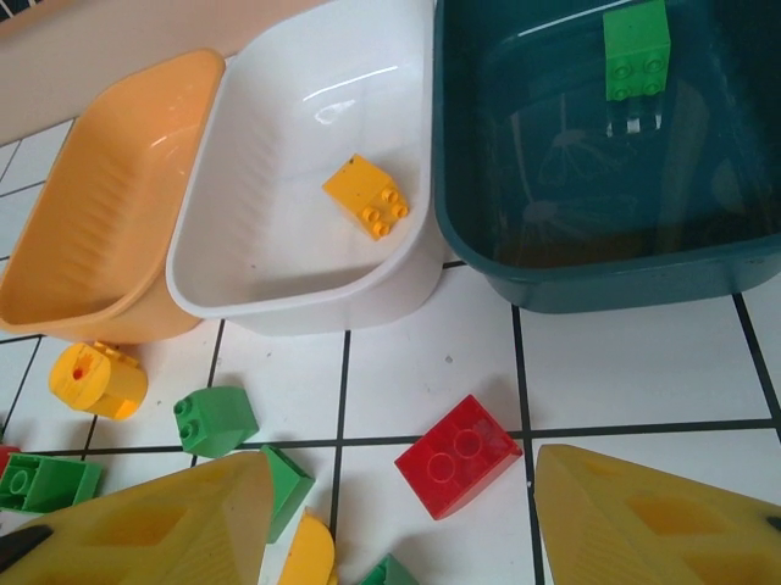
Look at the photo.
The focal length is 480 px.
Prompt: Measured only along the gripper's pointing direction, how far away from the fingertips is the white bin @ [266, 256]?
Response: 25.1 centimeters

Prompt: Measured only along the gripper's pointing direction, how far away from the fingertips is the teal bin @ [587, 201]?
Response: 19.3 centimeters

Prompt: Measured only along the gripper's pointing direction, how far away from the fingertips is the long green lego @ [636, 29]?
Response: 23.5 centimeters

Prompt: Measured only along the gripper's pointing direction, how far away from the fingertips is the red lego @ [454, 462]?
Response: 9.0 centimeters

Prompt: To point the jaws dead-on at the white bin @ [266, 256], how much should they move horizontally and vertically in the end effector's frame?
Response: 9.0 centimeters to the left, then 5.4 centimeters down

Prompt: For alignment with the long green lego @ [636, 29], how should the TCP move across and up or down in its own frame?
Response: 13.4 centimeters to the right, then 8.7 centimeters up

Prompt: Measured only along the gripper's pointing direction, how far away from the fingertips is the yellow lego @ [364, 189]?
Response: 22.1 centimeters

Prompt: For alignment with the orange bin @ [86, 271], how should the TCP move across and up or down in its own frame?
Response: 25.7 centimeters to the left, then 8.6 centimeters down

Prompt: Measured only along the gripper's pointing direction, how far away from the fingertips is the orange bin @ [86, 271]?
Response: 29.8 centimeters

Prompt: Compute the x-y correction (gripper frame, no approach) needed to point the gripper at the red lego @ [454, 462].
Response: 2.6 centimeters to the right, then 8.8 centimeters down

